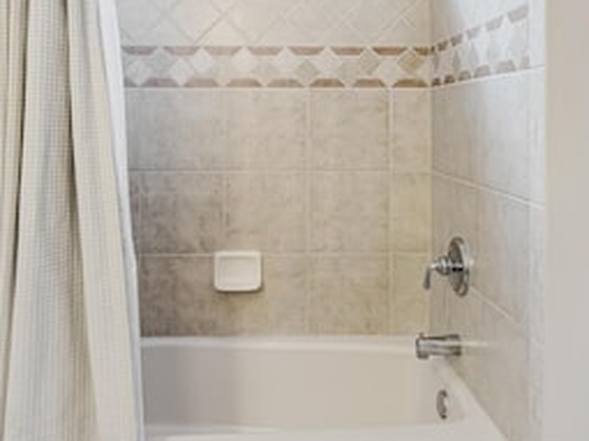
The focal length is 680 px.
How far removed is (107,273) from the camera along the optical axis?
1471 mm

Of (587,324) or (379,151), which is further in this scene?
(379,151)

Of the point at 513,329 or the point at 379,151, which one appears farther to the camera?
the point at 379,151

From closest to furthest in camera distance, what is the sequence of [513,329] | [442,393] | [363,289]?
[513,329]
[442,393]
[363,289]

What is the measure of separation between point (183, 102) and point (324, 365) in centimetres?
100

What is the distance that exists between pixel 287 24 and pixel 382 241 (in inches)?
32.2

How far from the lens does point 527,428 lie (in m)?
1.53

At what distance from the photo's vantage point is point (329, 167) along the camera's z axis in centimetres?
234

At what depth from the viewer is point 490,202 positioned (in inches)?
67.7

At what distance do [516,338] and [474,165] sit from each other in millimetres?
493

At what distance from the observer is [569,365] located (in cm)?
141

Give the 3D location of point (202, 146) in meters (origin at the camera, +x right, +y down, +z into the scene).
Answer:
(-0.32, -0.26, 2.32)

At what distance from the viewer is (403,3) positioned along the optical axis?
2.27m

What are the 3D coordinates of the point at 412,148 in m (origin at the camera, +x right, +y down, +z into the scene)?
(0.41, -0.26, 2.35)

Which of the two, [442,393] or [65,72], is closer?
[65,72]

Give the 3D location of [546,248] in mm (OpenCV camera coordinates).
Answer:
(502, 49, 1381)

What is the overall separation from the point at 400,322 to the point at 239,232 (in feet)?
2.11

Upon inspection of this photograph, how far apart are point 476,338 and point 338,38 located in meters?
1.08

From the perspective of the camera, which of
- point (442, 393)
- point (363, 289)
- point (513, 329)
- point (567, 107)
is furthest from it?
point (363, 289)

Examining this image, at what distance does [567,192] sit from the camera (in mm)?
1359

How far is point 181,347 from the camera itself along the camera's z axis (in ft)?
7.72

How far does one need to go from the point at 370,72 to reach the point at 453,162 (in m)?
0.47

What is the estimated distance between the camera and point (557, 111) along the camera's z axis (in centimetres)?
134
